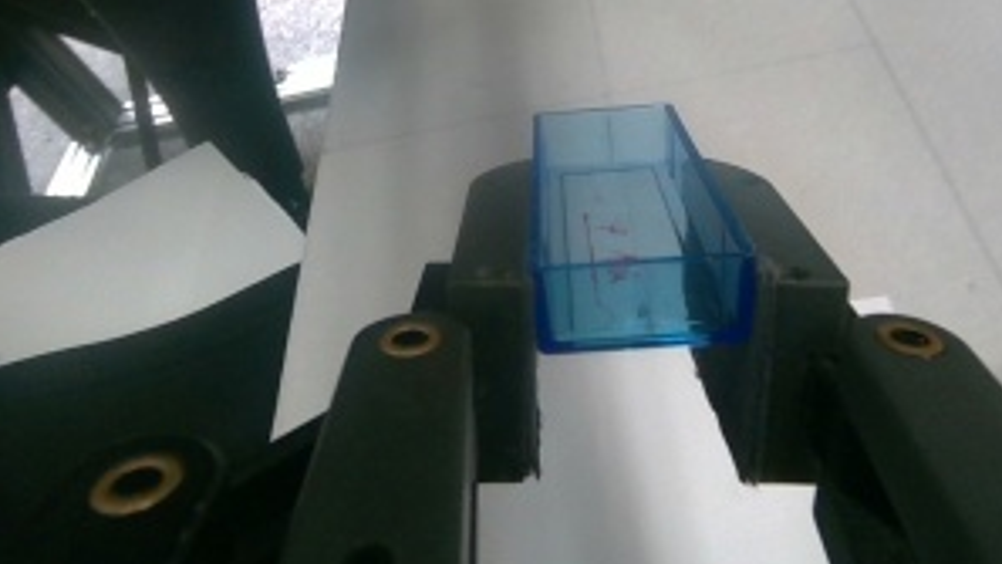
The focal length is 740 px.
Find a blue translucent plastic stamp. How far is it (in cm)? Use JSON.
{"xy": [642, 251], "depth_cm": 8.5}
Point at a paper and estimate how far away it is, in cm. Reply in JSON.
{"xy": [183, 238], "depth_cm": 28.4}
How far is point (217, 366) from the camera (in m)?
0.241
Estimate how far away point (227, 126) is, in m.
0.414
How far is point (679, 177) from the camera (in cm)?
9.7
